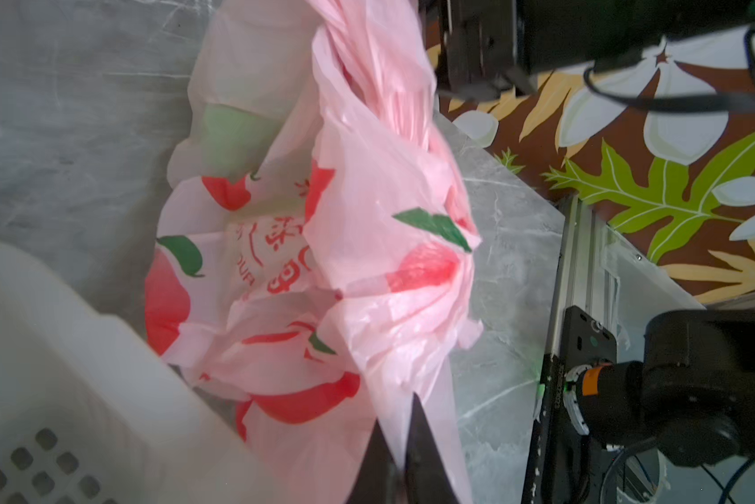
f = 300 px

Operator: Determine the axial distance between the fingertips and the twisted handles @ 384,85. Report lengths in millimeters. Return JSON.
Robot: {"answer_mm": 71}
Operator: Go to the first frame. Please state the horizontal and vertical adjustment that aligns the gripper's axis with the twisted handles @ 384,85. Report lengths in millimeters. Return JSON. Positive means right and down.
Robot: {"right_mm": -6, "down_mm": -86}
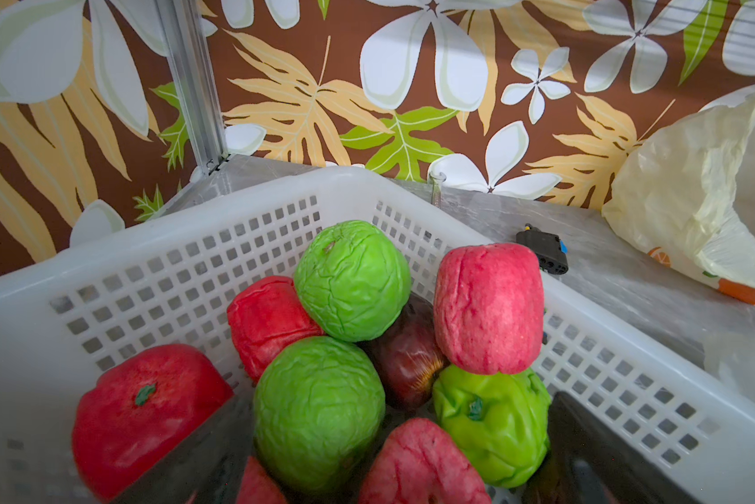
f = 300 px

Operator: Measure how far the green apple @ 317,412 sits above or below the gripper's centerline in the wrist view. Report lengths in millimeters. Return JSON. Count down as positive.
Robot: {"down_mm": 46}
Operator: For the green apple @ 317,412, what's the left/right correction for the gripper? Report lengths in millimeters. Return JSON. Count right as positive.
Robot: {"right_mm": -39}
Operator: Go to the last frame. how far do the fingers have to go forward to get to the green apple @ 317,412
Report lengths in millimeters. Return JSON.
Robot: {"answer_mm": 32}
